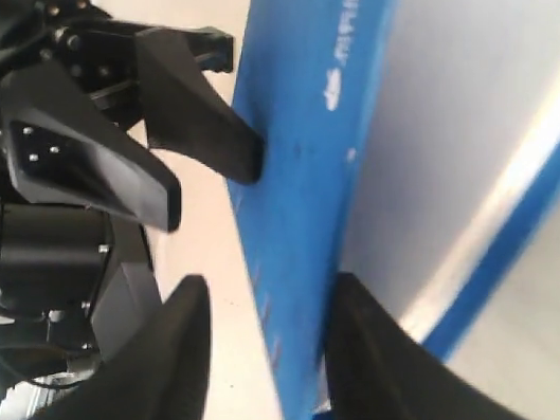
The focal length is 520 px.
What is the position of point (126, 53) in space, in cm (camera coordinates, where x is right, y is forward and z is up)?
(-6.1, 20.3, 6.2)

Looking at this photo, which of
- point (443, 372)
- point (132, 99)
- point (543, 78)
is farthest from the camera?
point (132, 99)

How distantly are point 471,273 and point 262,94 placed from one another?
9.1 cm

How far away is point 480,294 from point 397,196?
50 millimetres

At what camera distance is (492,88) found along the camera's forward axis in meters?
0.171

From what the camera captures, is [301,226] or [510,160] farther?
[510,160]

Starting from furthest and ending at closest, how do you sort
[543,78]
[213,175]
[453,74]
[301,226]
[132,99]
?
[213,175], [132,99], [453,74], [543,78], [301,226]

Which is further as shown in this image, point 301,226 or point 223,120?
point 223,120

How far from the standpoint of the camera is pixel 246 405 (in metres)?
0.297

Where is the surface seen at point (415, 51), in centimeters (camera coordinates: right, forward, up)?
(5.3, 20.1, 6.2)

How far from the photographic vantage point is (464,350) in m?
0.176

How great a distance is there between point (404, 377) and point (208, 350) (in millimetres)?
51

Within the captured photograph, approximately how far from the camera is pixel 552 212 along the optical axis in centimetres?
15.3

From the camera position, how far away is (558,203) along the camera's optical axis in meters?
0.151

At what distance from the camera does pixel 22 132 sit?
0.548 ft

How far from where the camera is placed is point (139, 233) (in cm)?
47.3

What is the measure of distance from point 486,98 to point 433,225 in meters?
0.047

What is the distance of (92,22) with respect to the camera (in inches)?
7.87

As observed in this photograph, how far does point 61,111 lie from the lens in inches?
6.20

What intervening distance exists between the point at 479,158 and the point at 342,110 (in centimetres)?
8.3

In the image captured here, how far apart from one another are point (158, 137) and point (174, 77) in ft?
0.089

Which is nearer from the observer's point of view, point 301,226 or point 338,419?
point 338,419

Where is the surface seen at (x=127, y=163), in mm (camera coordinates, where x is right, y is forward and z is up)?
(-44, 149, 13)
